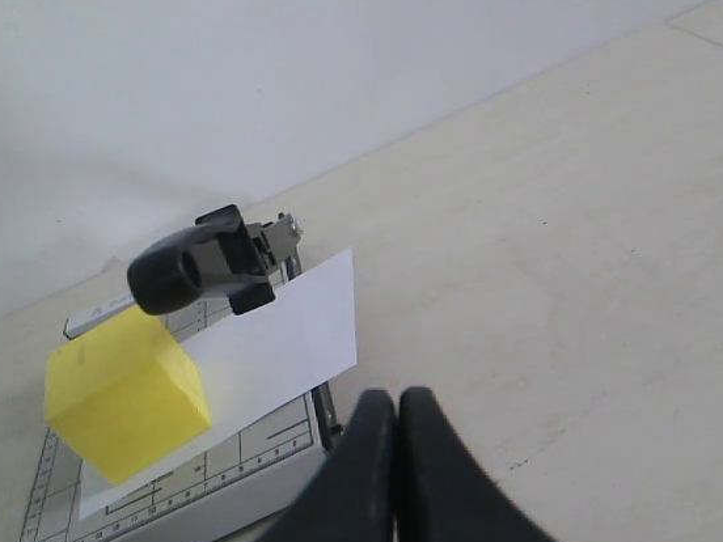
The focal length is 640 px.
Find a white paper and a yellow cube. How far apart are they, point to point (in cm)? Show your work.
White paper: at (259, 358), depth ≈ 39.3 cm
Yellow cube: at (126, 401), depth ≈ 33.2 cm
Offset in the image plane ≈ 5.6 cm
Depth offset = 39.3 − 33.2 = 6.1 cm
Total distance = √(offset in the image plane² + depth offset²) = √(5.6² + 6.1²) = 8.3 cm
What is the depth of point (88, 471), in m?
0.370
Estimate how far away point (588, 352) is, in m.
0.354
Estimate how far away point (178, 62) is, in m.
0.548
